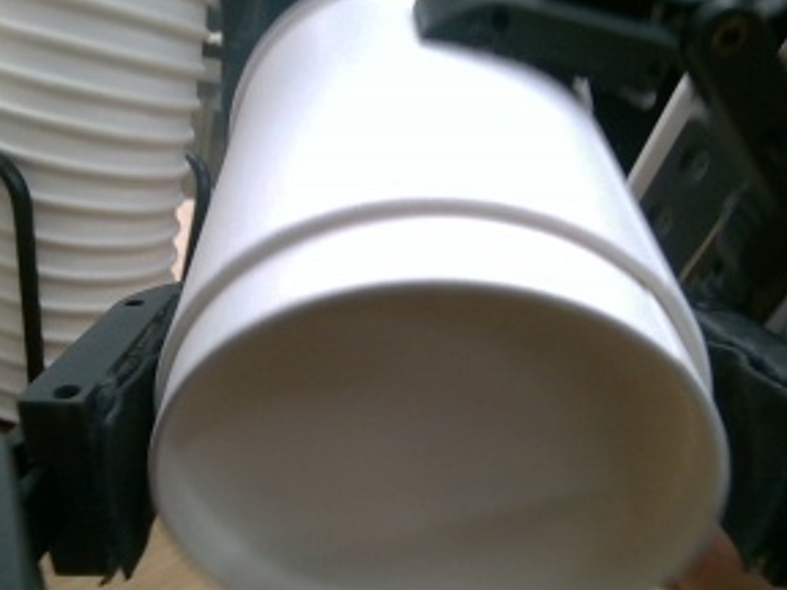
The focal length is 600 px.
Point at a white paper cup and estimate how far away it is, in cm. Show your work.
Pixel: (438, 452)
Endpoints: (178, 310), (687, 310)
Span in the image = 687 - 178 = 509 px
True span ≈ 5.9 cm
Depth = focal length · true span / span in the image = 600 · 5.9 / 509 = 7.0 cm
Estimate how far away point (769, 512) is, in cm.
7.4
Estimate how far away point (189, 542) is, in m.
0.08
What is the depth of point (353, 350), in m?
0.07
